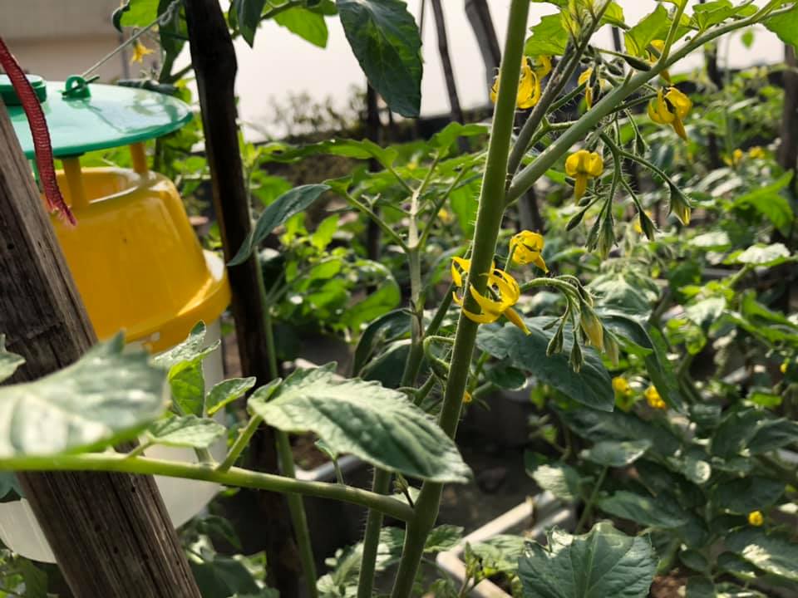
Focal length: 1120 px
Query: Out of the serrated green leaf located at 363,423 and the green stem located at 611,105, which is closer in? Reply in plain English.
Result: Comparing the serrated green leaf located at 363,423 and the green stem located at 611,105, the smaller distance from the camera belongs to the serrated green leaf.
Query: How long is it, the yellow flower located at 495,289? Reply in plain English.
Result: Measured along its longest side, the yellow flower located at 495,289 is about 3.4 cm.
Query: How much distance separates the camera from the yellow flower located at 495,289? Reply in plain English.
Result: The yellow flower located at 495,289 appears at a camera distance of 38.5 cm.
